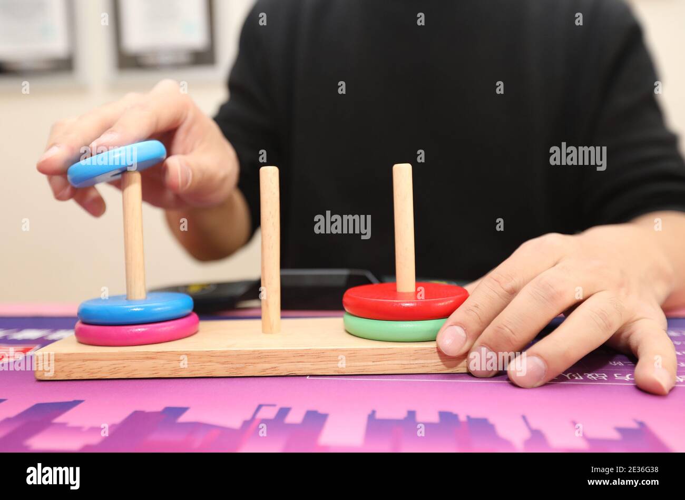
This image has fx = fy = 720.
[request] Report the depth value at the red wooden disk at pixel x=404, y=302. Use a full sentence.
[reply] The depth of the red wooden disk at pixel x=404, y=302 is 39.5 cm.
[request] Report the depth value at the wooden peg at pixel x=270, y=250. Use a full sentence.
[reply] The depth of the wooden peg at pixel x=270, y=250 is 41.9 cm.
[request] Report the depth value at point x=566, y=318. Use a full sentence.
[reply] The depth of point x=566, y=318 is 37.9 cm.
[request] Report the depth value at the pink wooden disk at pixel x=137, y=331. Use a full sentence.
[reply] The depth of the pink wooden disk at pixel x=137, y=331 is 39.2 cm.
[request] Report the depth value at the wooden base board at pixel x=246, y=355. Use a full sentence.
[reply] The depth of the wooden base board at pixel x=246, y=355 is 38.5 cm.
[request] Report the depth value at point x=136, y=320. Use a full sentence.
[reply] The depth of point x=136, y=320 is 39.5 cm.
